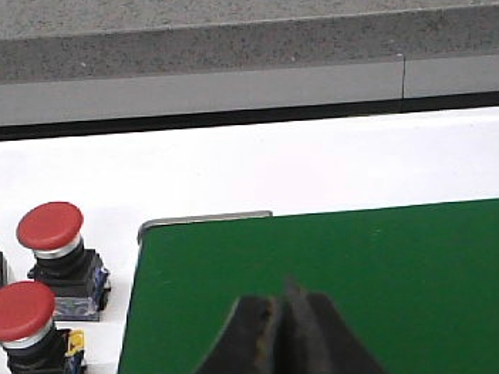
Suppose two copies of the red button @ (51, 225) slid sideways at the same speed in opposite directions. Which way, left or right, is the one that exits the photo last going?
Options: right | left
-> right
Would the red button @ (51, 225) be cut away before the middle if you cropped the photo bit by bit from its right side?
Options: yes | no
-> no
